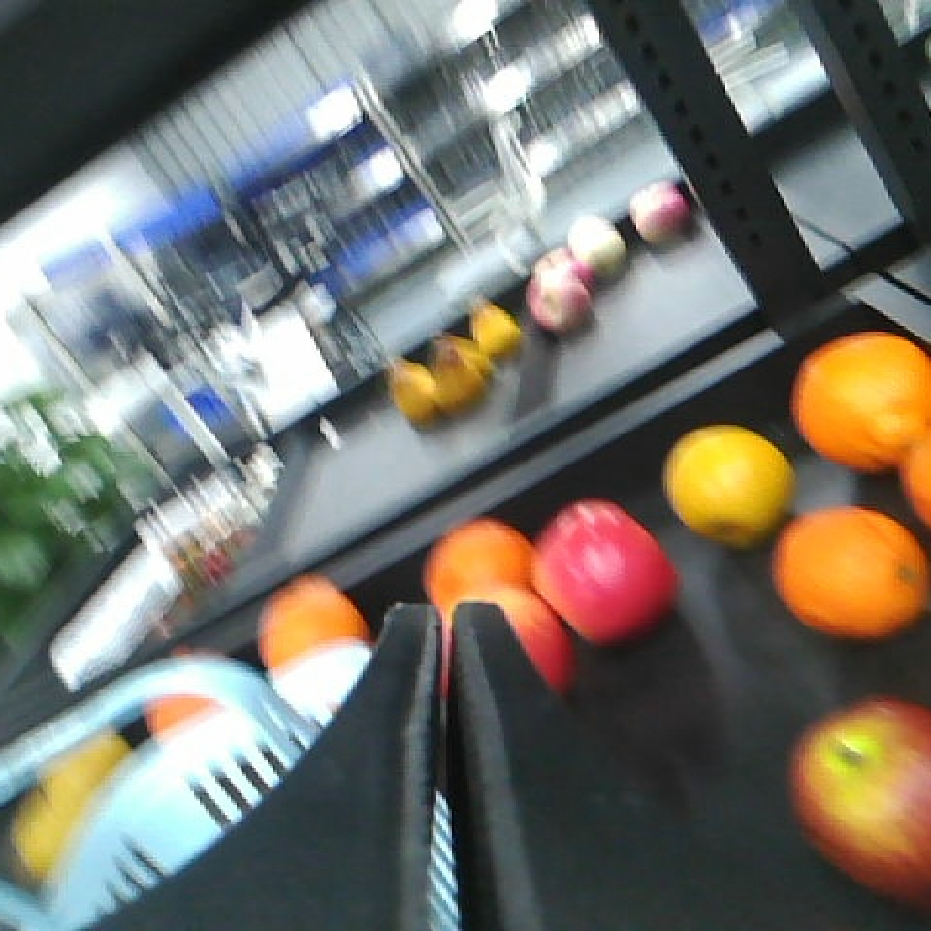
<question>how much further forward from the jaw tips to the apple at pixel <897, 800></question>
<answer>Roughly 19.6 centimeters</answer>
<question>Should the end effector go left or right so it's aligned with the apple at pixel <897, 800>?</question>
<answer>Right</answer>
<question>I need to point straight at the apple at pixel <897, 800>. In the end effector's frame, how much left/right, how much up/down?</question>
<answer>16.9 centimeters to the right / 19.1 centimeters down</answer>
